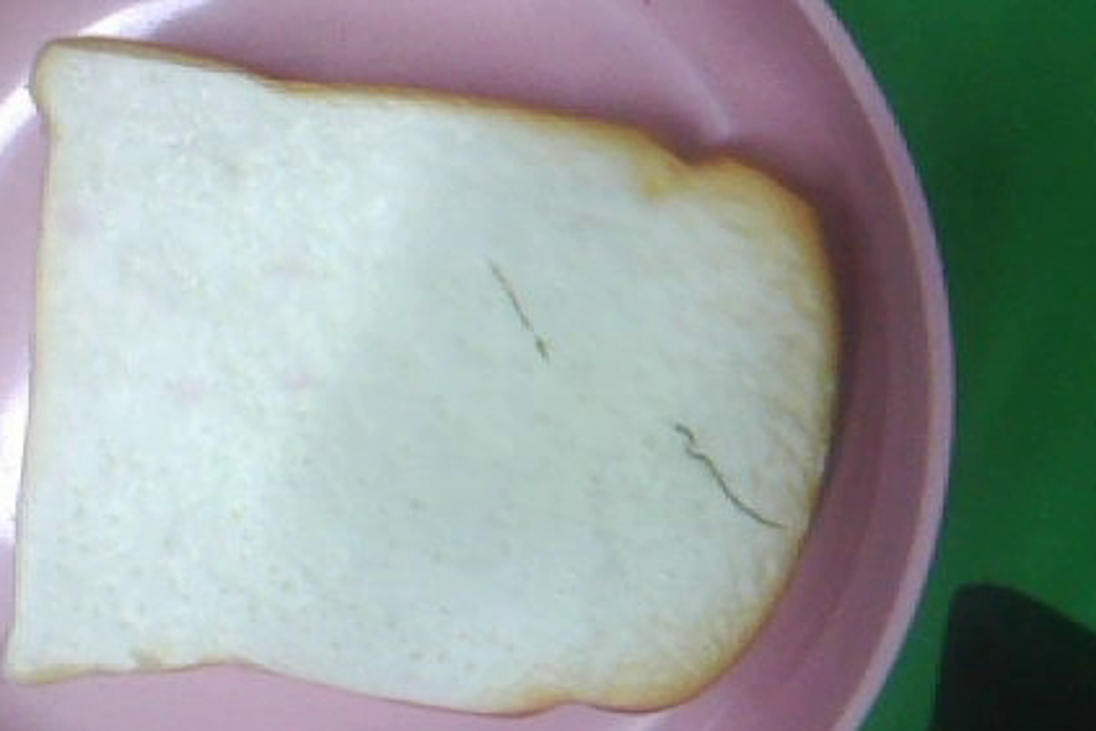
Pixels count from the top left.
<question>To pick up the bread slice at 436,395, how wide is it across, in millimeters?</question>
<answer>Around 129 mm across.</answer>
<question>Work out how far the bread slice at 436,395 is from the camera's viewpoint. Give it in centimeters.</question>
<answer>Approximately 21.1 cm.</answer>
